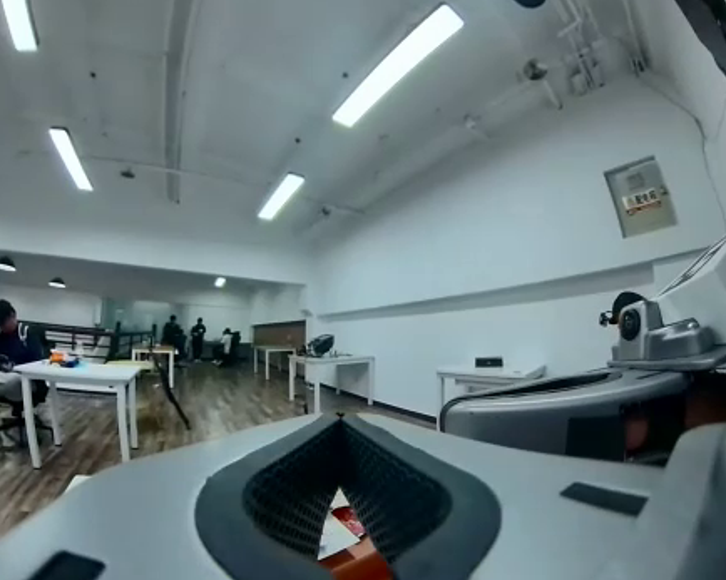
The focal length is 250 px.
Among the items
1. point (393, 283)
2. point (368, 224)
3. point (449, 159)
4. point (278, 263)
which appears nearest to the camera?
point (449, 159)

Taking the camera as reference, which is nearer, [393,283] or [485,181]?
[485,181]

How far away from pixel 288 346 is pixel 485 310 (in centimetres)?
431.2

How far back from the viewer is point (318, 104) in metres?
2.278

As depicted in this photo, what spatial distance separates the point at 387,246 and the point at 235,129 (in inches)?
98.01

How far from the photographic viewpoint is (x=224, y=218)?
419.5cm

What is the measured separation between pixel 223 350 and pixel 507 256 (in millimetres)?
5844

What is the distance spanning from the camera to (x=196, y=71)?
1.620 m

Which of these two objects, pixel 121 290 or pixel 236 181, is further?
pixel 121 290

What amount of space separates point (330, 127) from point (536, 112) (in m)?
2.187

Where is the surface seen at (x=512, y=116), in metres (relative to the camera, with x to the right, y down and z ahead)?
(1.562, -1.758, 2.116)

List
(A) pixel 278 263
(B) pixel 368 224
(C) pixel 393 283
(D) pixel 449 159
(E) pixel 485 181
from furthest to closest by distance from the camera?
(A) pixel 278 263 → (B) pixel 368 224 → (C) pixel 393 283 → (D) pixel 449 159 → (E) pixel 485 181

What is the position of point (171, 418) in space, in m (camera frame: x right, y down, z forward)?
(-2.177, 1.510, 2.252)

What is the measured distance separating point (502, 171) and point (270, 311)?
17.716 ft

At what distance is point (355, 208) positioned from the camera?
3940 millimetres

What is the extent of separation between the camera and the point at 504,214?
7.548 feet

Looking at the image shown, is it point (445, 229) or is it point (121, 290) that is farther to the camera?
point (121, 290)

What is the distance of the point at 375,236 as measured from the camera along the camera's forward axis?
12.326 ft

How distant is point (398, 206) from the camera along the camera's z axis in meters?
3.413

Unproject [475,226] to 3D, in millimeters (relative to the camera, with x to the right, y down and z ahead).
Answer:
(1195, -665, 2545)

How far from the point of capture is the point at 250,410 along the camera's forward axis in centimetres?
301.5

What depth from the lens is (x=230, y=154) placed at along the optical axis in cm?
284.4

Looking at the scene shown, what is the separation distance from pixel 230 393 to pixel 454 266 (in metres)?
3.909
